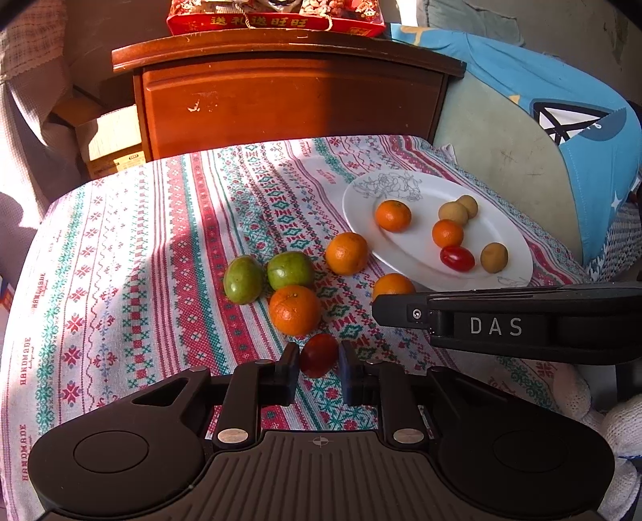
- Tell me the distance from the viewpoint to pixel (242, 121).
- Approx. 33.7cm.
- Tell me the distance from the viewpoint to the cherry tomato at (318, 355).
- Approx. 13.7cm.
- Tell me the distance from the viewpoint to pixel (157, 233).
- Approx. 24.2cm.
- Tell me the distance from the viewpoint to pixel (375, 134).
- Approx. 41.9cm.
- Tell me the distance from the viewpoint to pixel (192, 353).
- Approx. 17.2cm.
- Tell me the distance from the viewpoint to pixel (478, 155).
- Approx. 39.2cm.
